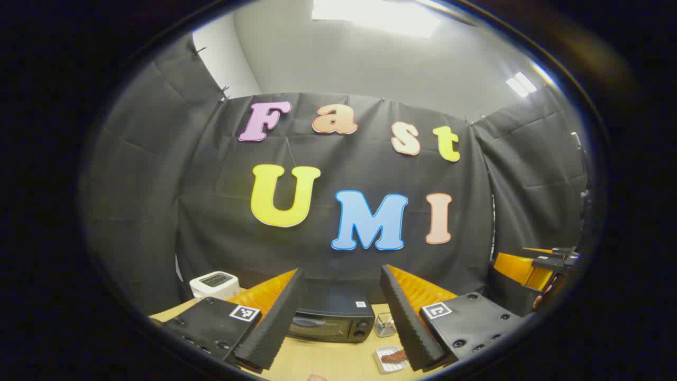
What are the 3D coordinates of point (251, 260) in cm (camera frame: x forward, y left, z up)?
(70.7, 44.0, -37.2)

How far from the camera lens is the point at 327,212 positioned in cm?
78.0

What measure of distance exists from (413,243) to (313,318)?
0.631 metres

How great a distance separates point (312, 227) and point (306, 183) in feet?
0.764

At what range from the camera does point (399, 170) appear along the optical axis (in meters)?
0.826

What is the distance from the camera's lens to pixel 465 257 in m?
0.745

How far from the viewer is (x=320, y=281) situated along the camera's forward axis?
719mm

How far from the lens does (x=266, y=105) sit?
86.1 centimetres

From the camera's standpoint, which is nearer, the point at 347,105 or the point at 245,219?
the point at 245,219

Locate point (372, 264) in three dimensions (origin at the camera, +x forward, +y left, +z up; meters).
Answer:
(0.752, -0.163, -0.386)

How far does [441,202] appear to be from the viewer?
2.658ft

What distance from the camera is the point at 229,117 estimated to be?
82.4cm

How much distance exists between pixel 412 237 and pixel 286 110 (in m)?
1.077

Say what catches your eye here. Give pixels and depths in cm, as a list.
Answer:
- oven (330,317): 36.9 cm

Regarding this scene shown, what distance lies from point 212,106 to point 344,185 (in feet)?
3.836

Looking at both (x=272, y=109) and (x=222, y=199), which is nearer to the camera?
(x=222, y=199)

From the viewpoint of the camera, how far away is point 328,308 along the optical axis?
42.3cm
